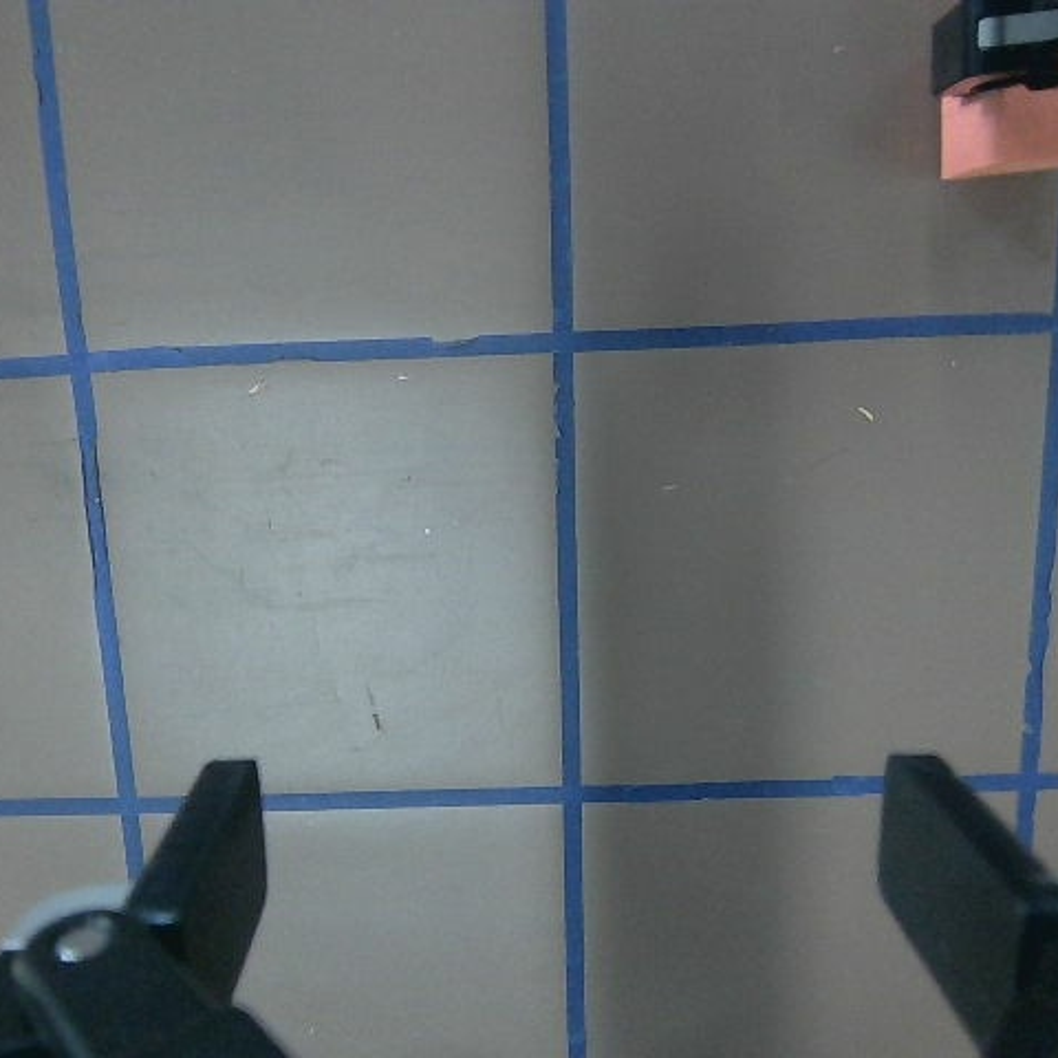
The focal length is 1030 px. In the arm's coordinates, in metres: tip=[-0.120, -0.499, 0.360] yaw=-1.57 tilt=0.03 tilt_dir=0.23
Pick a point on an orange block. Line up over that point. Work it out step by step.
Orange block: pixel (1010, 131)
Spot straight below the gripper: (540, 474)
Error right in the picture ≈ 0.191 m
Error up in the picture ≈ 0.146 m
Picture right, in the arm's axes = (cos(yaw), sin(yaw)) = (cos(-1.57), sin(-1.57)) = (0.001, -1.000)
Picture up, in the arm's axes = (-sin(yaw), cos(yaw)) = (1.000, 0.001)
Move = error right × picture right + error up × picture up = 0.191 × (0.001, -1.000) + 0.146 × (1.000, 0.001) = (0.146, -0.191) m
Target = tip + move = (-0.120, -0.499) + (0.146, -0.191) = (0.026, -0.690) m
Distance to move = √(0.146² + (-0.191)²) = 0.240 m
Lined up already (within 0.02 m)? 0.240 ≥ 0.02, so no
